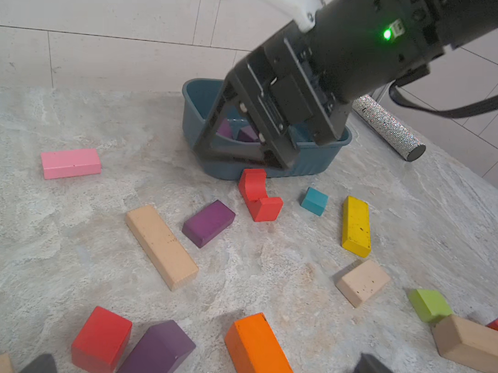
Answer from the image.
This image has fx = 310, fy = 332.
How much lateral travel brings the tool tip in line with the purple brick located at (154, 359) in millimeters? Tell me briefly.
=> It comes to 39 mm left.
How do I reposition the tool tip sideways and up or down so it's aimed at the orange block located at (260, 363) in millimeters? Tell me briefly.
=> 36 mm right and 124 mm down, roughly.
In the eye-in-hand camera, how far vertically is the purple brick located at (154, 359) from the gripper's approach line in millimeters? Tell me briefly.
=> Shift 110 mm down to line up.
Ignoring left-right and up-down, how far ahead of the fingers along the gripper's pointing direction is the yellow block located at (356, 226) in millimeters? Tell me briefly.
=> 252 mm or so.
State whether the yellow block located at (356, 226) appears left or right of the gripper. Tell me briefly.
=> Looks like right.
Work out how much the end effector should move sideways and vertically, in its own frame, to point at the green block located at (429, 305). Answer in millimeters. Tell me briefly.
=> Shift 225 mm right and 160 mm down.
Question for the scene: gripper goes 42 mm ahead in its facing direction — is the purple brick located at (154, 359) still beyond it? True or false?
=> true
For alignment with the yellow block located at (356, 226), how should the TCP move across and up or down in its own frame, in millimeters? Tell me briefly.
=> Move the gripper 179 mm right and 128 mm down.
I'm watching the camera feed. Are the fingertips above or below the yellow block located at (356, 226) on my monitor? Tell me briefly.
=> The fingertips appear below the yellow block located at (356, 226) in the image.
